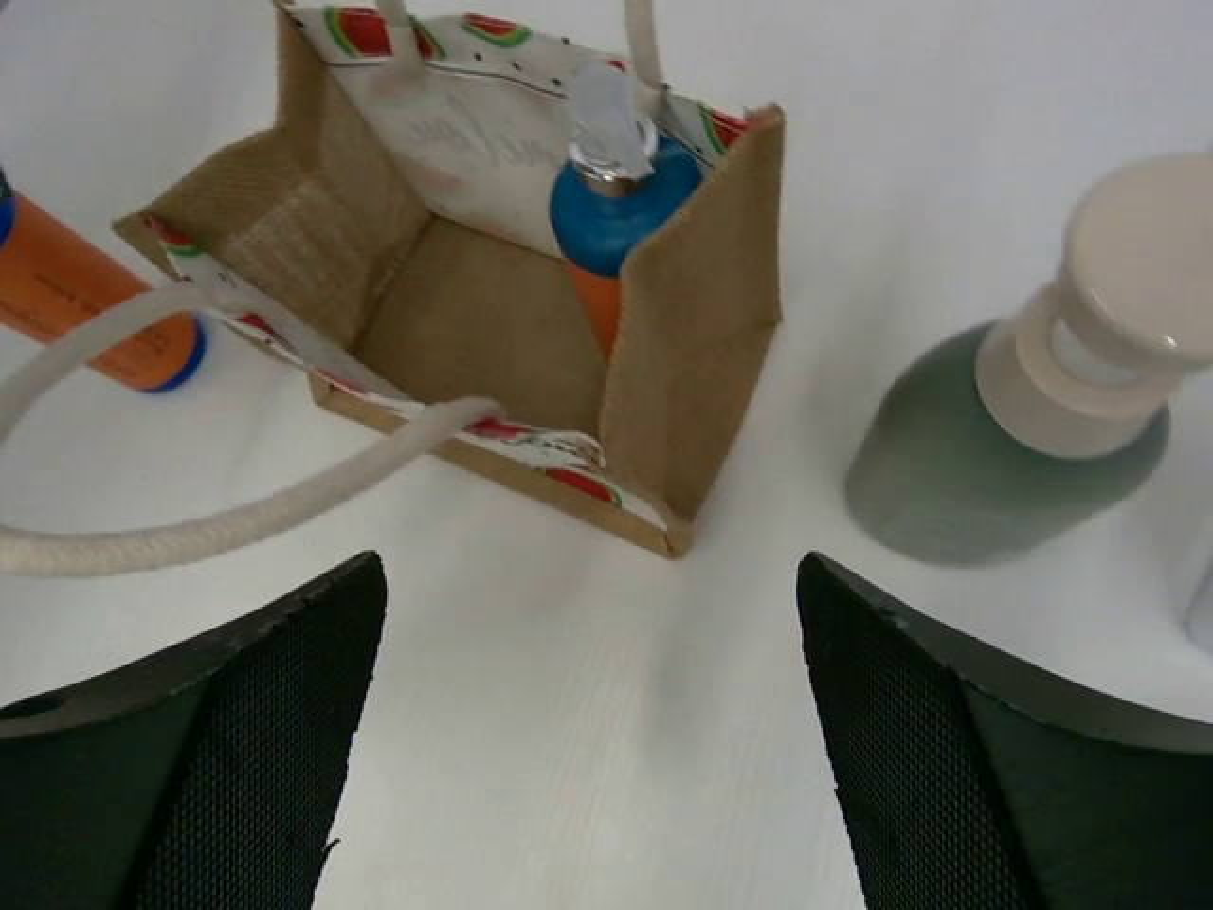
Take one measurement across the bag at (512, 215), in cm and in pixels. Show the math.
Actual size ≈ 23.6 cm
Endpoints: (278, 113), (772, 328)
Apparent size = √((772 - 278)² + (328 - 113)²) = 539 px
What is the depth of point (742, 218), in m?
0.27
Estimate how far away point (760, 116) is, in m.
0.24
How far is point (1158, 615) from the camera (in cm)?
31.2
